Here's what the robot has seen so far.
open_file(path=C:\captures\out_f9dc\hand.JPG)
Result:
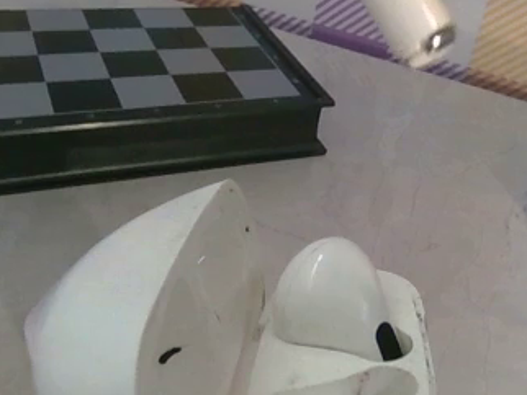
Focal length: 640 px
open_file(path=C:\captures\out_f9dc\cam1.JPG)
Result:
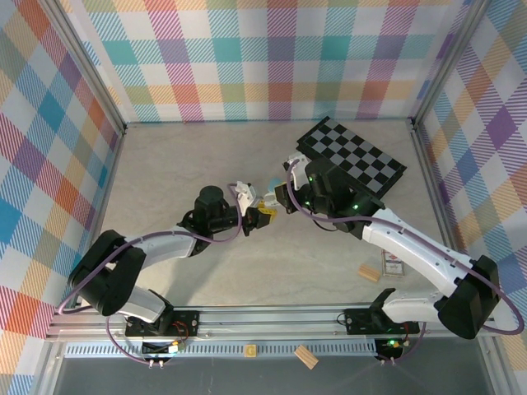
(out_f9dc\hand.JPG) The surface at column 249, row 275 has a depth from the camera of 8.1 cm.
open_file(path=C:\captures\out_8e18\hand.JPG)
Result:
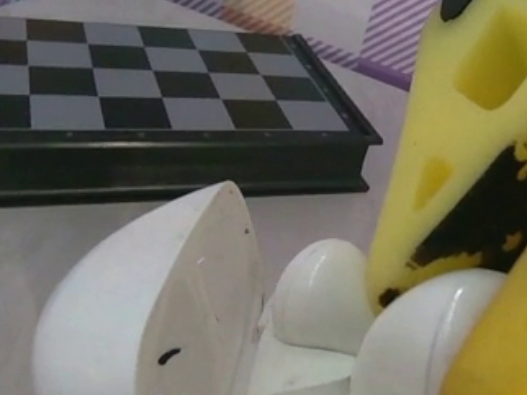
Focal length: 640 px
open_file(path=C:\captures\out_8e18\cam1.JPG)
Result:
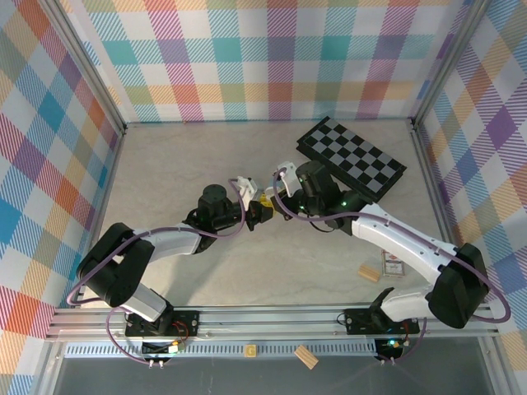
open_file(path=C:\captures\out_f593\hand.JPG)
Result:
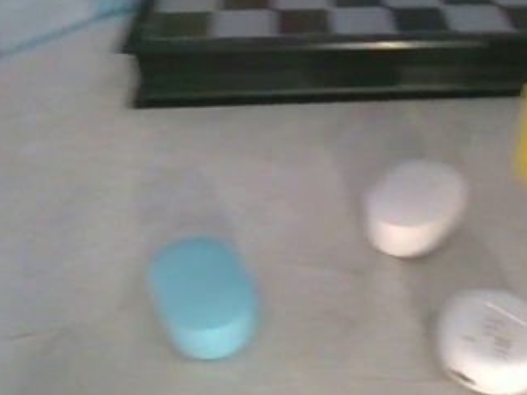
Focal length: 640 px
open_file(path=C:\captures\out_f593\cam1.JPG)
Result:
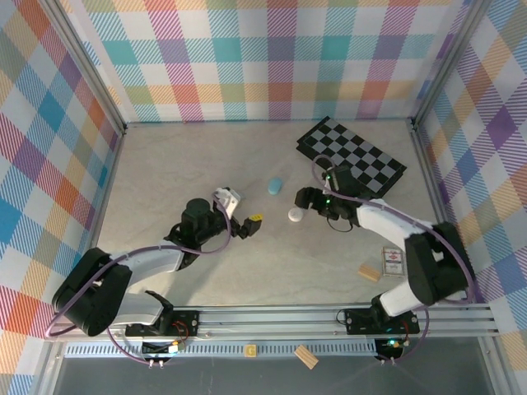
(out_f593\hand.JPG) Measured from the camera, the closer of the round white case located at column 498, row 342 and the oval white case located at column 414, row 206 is the round white case.
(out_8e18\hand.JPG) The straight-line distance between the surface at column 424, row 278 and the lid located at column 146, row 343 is 2.7 cm.
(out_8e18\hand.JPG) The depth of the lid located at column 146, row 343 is 5.3 cm.
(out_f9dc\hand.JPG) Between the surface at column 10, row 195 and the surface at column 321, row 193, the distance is 19.0 cm.
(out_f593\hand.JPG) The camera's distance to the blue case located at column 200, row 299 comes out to 27.3 cm.
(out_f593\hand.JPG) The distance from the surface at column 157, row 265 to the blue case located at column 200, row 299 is 3.0 cm.
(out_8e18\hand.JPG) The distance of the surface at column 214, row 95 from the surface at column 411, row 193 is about 39.7 cm.
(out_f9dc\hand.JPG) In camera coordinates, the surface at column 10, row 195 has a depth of 39.9 cm.
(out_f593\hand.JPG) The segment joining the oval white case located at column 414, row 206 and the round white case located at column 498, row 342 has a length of 8.3 cm.
